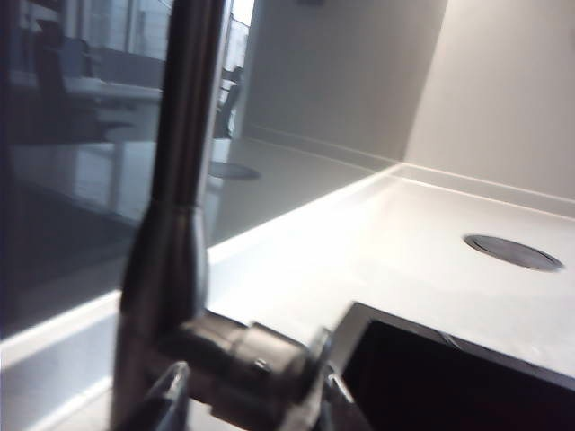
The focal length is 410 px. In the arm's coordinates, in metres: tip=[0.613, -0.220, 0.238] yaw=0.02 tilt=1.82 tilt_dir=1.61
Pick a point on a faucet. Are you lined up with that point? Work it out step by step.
Faucet: pixel (175, 207)
Where the gripper would land, going straight down: below the picture
Gap right in the picture ~ -0.044 m
Gap up in the picture ~ 0.088 m
Picture right, in the arm's axes = (cos(yaw), sin(yaw)) = (cos(0.02), sin(0.02)) = (1.000, 0.020)
Picture up, in the arm's axes = (-sin(yaw), cos(yaw)) = (-0.020, 1.000)
Move = gap right * picture right + gap up * picture up = -0.044 * (1.000, 0.020) + 0.088 * (-0.020, 1.000) = (-0.046, 0.087) m
New position = tip + move = (0.613, -0.220) + (-0.046, 0.087) = (0.567, -0.133) m
Length of the move = sqrt((-0.046)**2 + 0.087**2) = 0.098 m
Lined up (within 0.02 m)? 0.098 >= 0.02, so no
